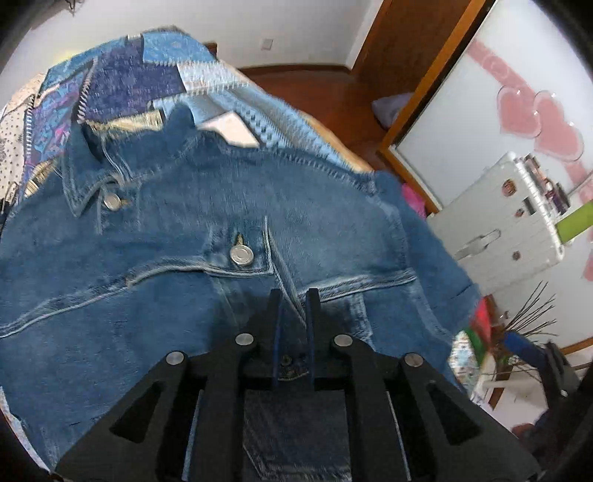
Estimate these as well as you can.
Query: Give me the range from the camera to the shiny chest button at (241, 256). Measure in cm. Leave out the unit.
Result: 15.9
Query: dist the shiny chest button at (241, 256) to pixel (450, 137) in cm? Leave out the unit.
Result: 107.1
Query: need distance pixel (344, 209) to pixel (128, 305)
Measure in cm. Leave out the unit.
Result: 20.2
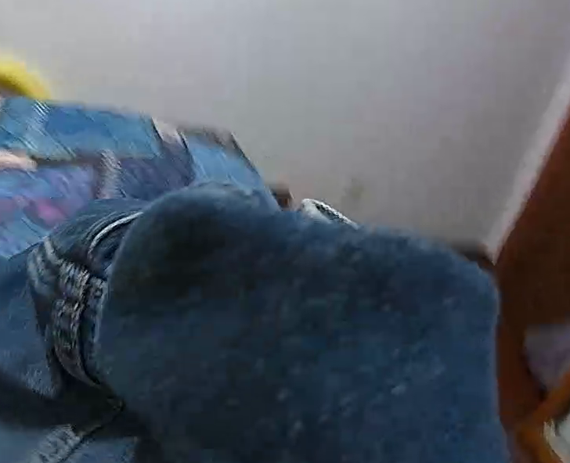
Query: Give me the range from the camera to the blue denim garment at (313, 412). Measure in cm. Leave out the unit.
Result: 6.1
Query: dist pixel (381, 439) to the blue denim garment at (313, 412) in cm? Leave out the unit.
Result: 1.0
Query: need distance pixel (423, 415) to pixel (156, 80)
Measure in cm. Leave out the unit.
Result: 141.9
